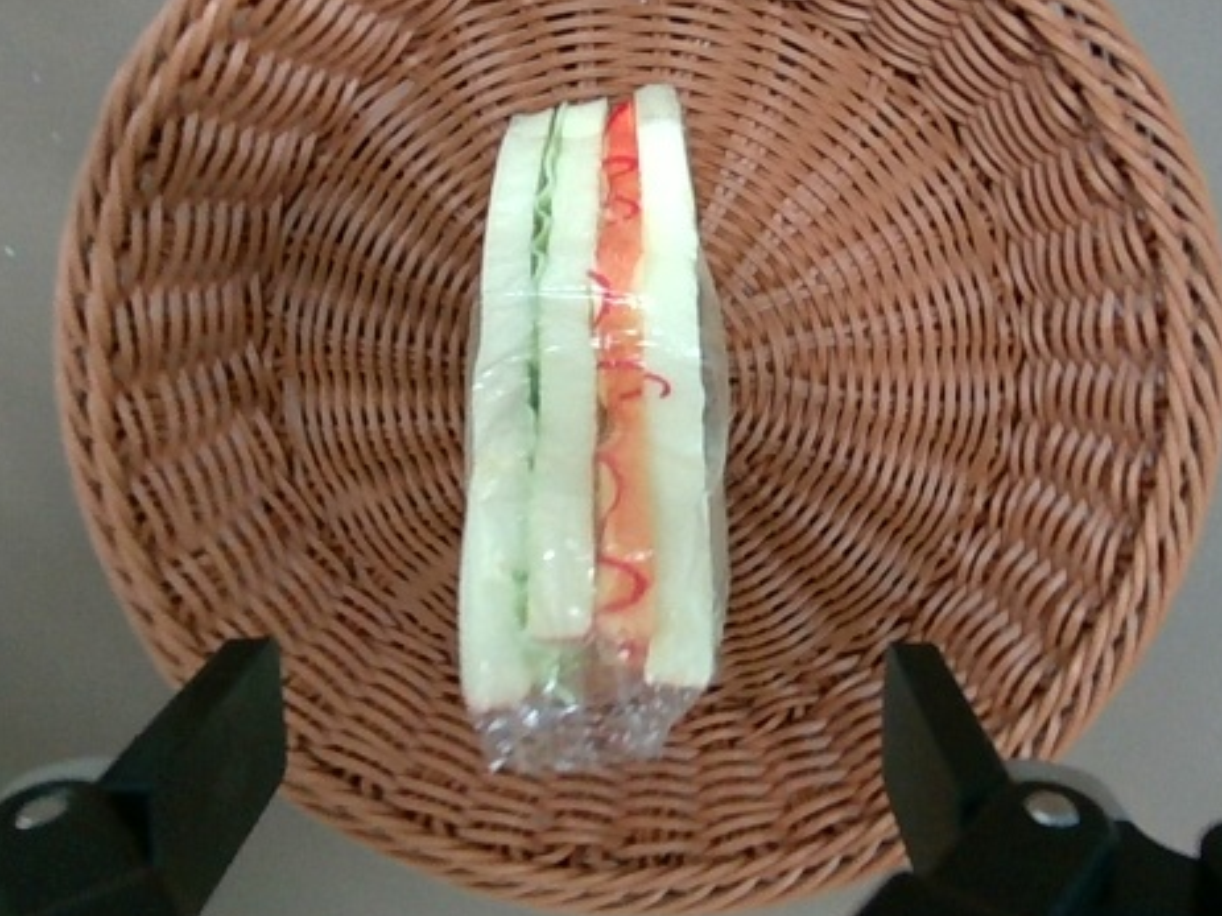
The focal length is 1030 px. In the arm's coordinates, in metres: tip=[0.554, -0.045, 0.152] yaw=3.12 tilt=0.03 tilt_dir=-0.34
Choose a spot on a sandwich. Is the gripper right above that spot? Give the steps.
Sandwich: pixel (597, 410)
Spot straight below the gripper: (605, 585)
Offset right in the image: about -0.003 m
Offset up in the image: about 0.028 m
Image right, in the arm's axes = (cos(yaw), sin(yaw)) = (cos(3.12), sin(3.12)) = (-1.000, 0.022)
Image up, in the arm's axes = (-sin(yaw), cos(yaw)) = (-0.022, -1.000)
Move = offset right * image right + offset up * image up = -0.003 * (-1.000, 0.022) + 0.028 * (-0.022, -1.000) = (0.002, -0.028) m
New position = tip + move = (0.554, -0.045) + (0.002, -0.028) = (0.556, -0.073) m
Length of the move = sqrt(0.002^2 + (-0.028)^2) = 0.028 m
Lined up (within 0.02 m)? 0.028 >= 0.02, so no
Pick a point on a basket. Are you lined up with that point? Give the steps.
Basket: pixel (975, 341)
Spot straight below the gripper: (605, 585)
Offset right in the image: about 0.097 m
Offset up in the image: about 0.028 m
Image right, in the arm's axes = (cos(yaw), sin(yaw)) = (cos(3.12), sin(3.12)) = (-1.000, 0.022)
Image up, in the arm's axes = (-sin(yaw), cos(yaw)) = (-0.022, -1.000)
Move = offset right * image right + offset up * image up = 0.097 * (-1.000, 0.022) + 0.028 * (-0.022, -1.000) = (-0.098, -0.026) m
New position = tip + move = (0.554, -0.045) + (-0.098, -0.026) = (0.456, -0.071) m
Length of the move = sqrt((-0.098)^2 + (-0.026)^2) = 0.101 m
Lined up (within 0.02 m)? 0.101 >= 0.02, so no
